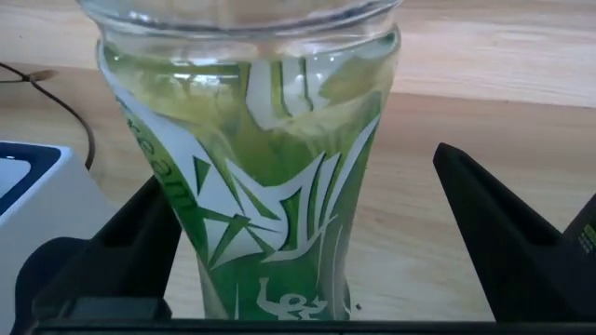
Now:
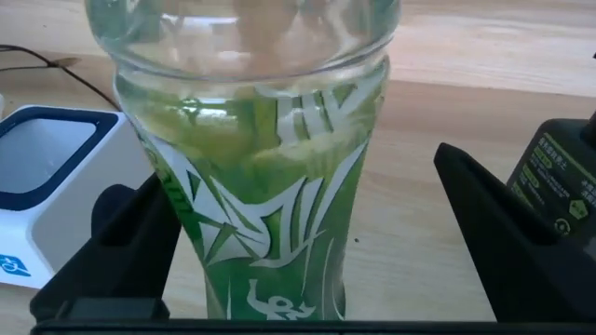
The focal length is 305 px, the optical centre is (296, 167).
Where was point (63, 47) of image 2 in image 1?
[39, 60]
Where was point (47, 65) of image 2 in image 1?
[22, 79]
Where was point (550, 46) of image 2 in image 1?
[574, 54]
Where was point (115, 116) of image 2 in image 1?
[58, 151]
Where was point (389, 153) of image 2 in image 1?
[394, 181]
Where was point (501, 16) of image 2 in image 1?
[518, 21]
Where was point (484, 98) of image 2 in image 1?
[499, 112]
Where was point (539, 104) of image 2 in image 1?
[562, 119]
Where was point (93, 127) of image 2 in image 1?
[28, 165]
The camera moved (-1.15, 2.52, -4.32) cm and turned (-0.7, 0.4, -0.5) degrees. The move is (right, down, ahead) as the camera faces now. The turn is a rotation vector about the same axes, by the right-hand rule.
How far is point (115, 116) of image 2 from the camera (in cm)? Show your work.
Match in image 1: (58, 151)
Lens distortion: small
With the camera's turn undone = (58, 151) rotated by (0.7, -0.4, 0.5) degrees = (55, 145)
Parallax in x = 55 - 115 = -60 px
Pixels from centre = 55 - 296 = -241 px
Depth = (focal length * move right - pixels from centre * move ahead) / parallax = (305 * (-1.15) - (-241) * (-4.32)) / (-60) = (-350.75 - 1041.12) / (-60) = -1391.87 / (-60) = 23.2 cm
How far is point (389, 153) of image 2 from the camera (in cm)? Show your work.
Match in image 1: (394, 181)
Lens distortion: small
With the camera's turn undone = (394, 181) rotated by (0.7, -0.4, 0.5) degrees = (391, 178)
Parallax in y = 178 - 153 = 25 px
Pixels from centre = 178 - 167 = 11 px
Depth = (focal length * move down - pixels from centre * move ahead) / parallax = (305 * 2.52 - 11 * (-4.32)) / 25 = (768.6 - (-47.52)) / 25 = 816.12 / 25 = 32.6 cm
